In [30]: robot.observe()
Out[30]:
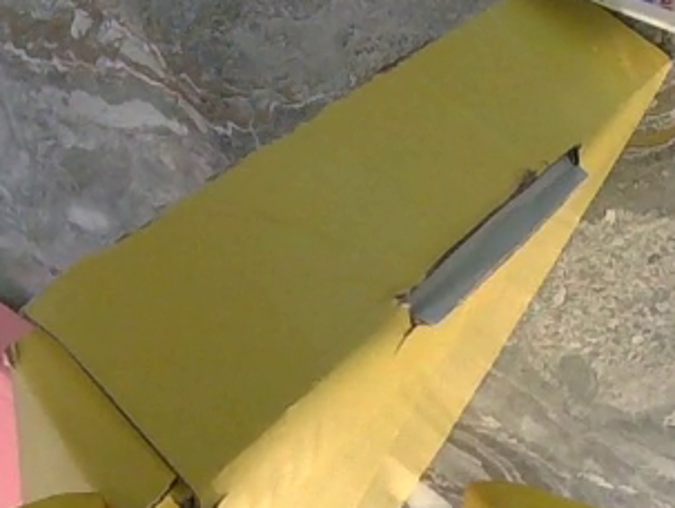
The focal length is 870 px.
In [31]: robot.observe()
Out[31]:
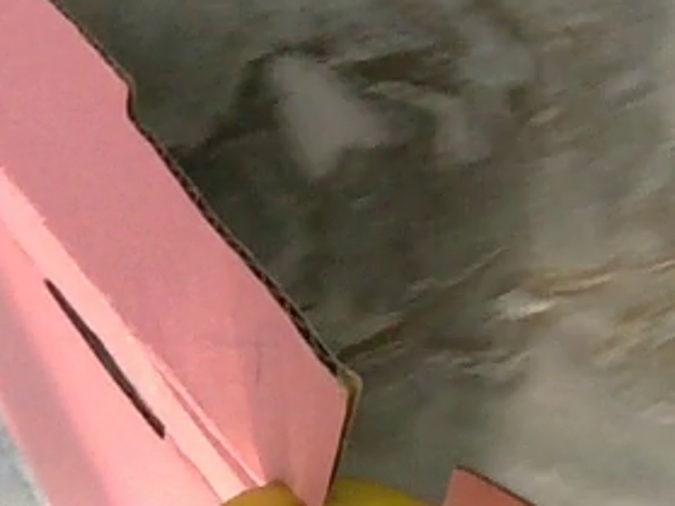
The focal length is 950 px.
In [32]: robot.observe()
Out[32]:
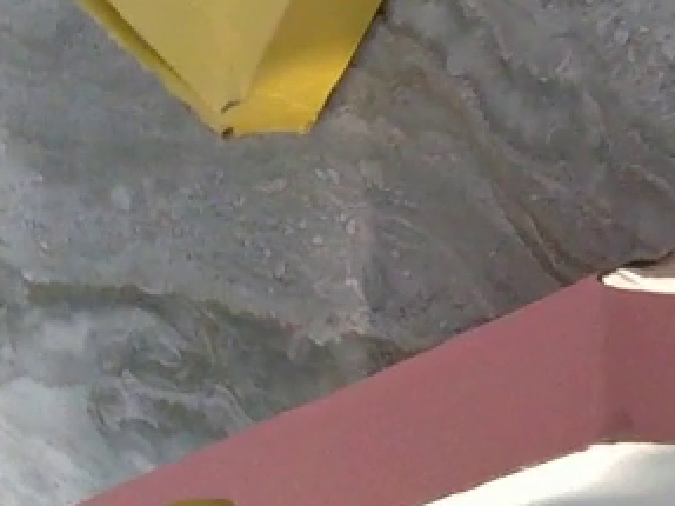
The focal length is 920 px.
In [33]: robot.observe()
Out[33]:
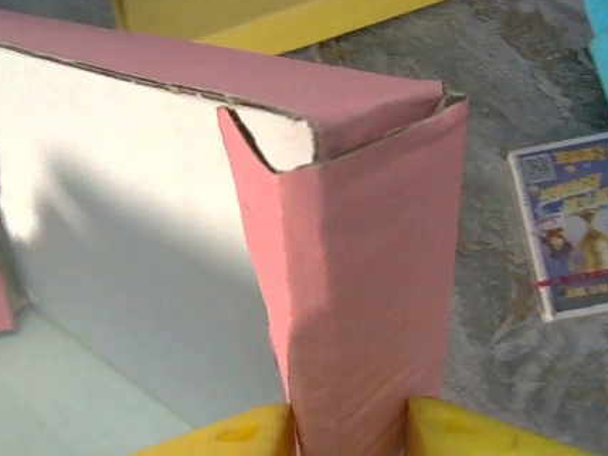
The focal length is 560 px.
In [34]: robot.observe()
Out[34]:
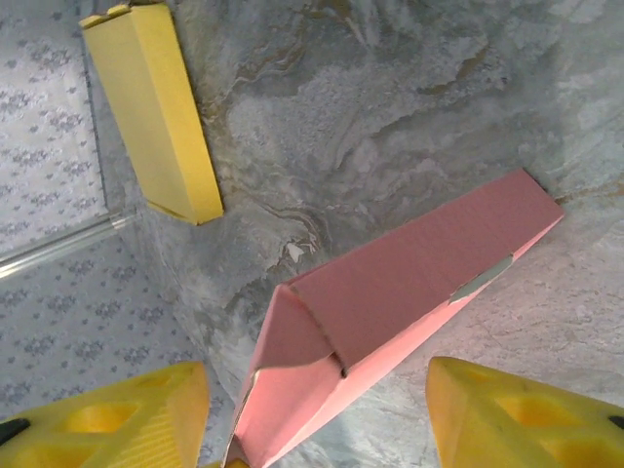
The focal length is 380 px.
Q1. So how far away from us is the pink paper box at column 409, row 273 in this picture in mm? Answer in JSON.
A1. {"answer_mm": 125}

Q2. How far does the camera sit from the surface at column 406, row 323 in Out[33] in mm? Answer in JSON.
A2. {"answer_mm": 83}

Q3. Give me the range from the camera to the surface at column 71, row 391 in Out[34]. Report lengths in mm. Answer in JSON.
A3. {"answer_mm": 711}

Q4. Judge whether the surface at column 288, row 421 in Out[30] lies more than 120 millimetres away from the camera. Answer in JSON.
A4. {"answer": false}

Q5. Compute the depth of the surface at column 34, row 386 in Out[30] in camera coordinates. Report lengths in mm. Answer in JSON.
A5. {"answer_mm": 99}

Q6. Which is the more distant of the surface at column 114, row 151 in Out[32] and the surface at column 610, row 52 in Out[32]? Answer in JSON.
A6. {"answer": "surface at column 114, row 151 in Out[32]"}

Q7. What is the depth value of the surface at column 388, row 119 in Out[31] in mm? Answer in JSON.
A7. {"answer_mm": 117}

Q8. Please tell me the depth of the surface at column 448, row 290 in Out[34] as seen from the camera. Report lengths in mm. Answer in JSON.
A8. {"answer_mm": 125}

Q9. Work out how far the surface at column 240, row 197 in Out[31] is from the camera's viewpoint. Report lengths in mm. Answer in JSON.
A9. {"answer_mm": 160}

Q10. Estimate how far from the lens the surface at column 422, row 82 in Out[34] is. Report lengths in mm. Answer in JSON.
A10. {"answer_mm": 189}

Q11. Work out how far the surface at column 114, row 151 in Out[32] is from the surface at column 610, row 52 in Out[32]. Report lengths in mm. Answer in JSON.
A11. {"answer_mm": 209}

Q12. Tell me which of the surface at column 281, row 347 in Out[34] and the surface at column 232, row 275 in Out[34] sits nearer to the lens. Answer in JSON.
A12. {"answer": "surface at column 281, row 347 in Out[34]"}

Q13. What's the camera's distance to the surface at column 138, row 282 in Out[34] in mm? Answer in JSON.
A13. {"answer_mm": 847}

